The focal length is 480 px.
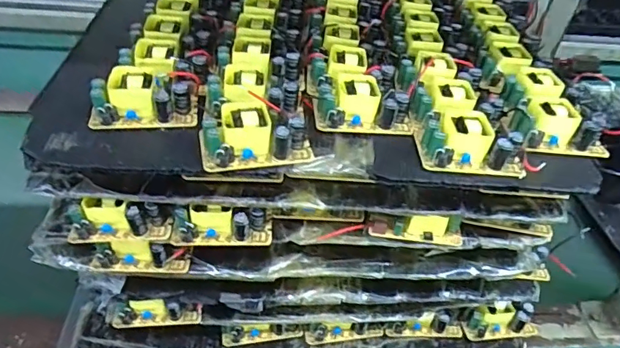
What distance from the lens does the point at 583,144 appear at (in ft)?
1.02

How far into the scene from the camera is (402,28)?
1.289 feet

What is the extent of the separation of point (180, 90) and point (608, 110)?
709 mm

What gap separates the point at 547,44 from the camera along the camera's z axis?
619mm

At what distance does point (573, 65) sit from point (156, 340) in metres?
0.79

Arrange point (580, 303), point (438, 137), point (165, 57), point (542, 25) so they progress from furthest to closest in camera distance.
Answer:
point (542, 25) → point (580, 303) → point (165, 57) → point (438, 137)

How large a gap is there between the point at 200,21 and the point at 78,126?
0.13 metres

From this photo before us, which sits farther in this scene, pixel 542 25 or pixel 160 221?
pixel 542 25

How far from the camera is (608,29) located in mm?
860

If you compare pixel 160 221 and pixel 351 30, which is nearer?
pixel 160 221

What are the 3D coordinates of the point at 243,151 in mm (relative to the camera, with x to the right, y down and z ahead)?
(-38, -13, 274)

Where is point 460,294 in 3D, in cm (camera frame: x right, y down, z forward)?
(11.3, 9.1, 36.0)

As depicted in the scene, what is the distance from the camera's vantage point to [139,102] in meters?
0.29

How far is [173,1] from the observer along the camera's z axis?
0.38 meters

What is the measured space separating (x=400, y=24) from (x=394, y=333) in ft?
0.83

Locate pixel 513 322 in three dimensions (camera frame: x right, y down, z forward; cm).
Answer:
(16.8, 12.3, 39.7)

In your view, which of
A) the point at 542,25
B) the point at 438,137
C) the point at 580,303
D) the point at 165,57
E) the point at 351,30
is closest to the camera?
the point at 438,137

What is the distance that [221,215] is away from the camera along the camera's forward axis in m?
0.31

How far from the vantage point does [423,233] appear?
322 millimetres

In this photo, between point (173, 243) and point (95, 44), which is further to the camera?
point (95, 44)

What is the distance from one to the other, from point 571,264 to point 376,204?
318 mm

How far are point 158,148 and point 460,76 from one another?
0.21 metres

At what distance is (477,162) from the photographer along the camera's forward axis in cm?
28.8
